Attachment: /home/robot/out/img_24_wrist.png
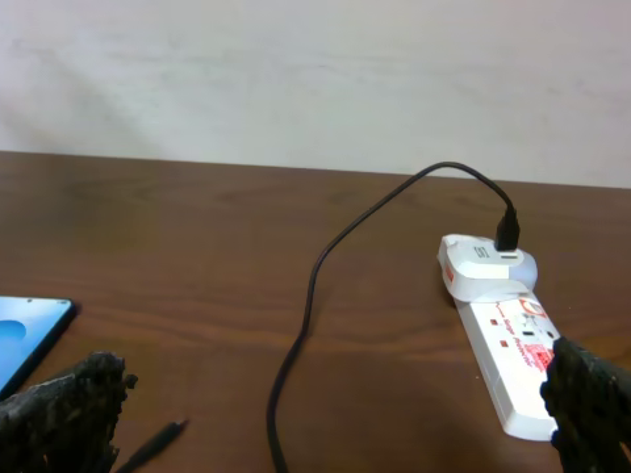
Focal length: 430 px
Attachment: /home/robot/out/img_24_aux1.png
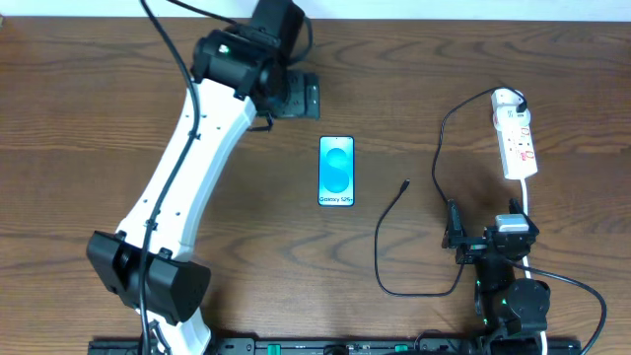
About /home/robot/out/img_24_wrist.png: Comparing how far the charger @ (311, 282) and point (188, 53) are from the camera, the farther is point (188, 53).
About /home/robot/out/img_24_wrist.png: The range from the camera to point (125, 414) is 26.6 centimeters.
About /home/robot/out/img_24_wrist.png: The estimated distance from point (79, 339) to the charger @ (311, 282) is 18.5 centimeters.
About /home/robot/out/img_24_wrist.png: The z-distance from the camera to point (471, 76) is 54.7 centimeters.
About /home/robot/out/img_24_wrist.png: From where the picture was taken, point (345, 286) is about 38.1 centimeters away.
